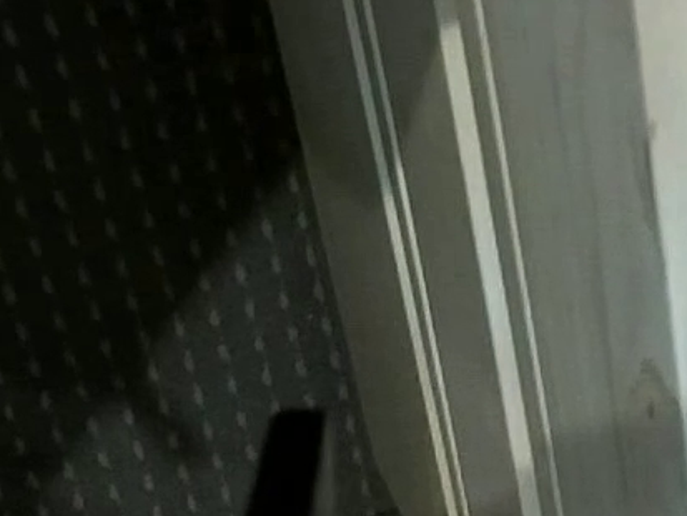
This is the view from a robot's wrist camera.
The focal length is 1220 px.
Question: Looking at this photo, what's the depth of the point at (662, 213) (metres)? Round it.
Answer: 0.22 m.

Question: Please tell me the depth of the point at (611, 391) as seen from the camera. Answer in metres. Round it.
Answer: 0.27 m.

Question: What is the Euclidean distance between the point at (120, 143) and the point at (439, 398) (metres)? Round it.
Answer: 0.40 m.

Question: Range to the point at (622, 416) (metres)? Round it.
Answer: 0.27 m.

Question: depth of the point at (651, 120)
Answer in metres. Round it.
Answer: 0.21 m.

